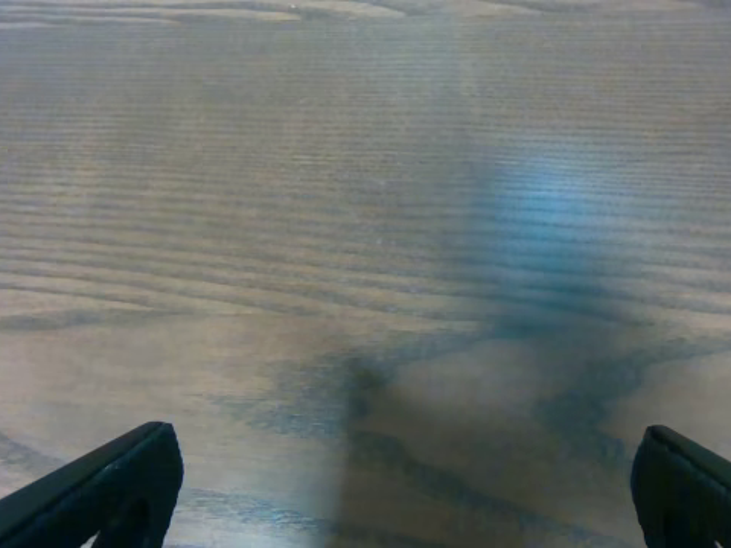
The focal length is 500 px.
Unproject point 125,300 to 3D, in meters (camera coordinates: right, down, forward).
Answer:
(-0.103, 0.012, 0.220)

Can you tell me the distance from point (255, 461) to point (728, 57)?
0.286 metres

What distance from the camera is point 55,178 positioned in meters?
0.257

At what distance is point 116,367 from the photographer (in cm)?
20.7

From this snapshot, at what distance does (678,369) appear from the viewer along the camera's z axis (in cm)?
17.3

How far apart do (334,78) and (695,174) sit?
0.180 m

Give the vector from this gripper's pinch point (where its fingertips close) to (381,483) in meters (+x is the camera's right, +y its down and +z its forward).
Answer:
(0.000, 0.040, 0.078)

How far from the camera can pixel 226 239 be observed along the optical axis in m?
0.227

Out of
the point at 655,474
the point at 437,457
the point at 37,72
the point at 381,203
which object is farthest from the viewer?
the point at 37,72

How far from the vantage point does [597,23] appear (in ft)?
0.827

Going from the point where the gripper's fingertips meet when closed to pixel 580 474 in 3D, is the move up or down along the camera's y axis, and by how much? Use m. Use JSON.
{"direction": "down", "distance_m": 0.035}

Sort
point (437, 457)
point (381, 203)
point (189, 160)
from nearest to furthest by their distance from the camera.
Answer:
point (437, 457)
point (381, 203)
point (189, 160)

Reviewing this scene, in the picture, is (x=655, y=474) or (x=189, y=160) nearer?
(x=655, y=474)

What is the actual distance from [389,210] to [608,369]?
11.1cm

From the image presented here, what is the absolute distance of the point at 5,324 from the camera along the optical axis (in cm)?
22.3

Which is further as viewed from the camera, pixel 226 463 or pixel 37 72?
pixel 37 72

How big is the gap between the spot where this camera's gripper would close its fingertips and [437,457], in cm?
8.7

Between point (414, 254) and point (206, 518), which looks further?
point (414, 254)

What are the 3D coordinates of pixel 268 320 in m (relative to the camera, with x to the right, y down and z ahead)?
(-0.039, 0.019, 0.206)

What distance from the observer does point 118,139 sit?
10.36 inches

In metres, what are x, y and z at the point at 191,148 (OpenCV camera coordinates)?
(-0.087, -0.063, 0.254)

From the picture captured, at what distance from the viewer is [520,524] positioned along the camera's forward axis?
16.1cm

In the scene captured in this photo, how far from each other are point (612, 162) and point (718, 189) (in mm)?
45

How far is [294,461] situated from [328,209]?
108mm

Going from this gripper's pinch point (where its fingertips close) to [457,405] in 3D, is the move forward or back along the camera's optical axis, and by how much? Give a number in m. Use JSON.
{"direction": "forward", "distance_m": 0.085}

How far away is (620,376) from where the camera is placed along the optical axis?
0.175 m

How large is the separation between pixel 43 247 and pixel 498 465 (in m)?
0.222
